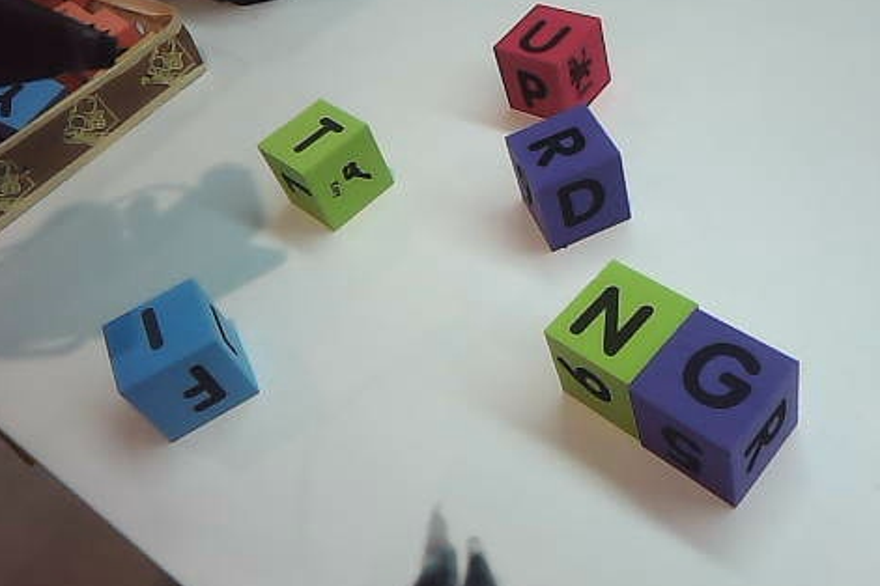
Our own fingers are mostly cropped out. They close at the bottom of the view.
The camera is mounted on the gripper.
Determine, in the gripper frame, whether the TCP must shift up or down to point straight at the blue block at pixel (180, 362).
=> down
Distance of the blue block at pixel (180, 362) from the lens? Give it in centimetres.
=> 42.0 centimetres
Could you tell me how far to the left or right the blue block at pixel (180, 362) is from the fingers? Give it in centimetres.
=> 17.3 centimetres left
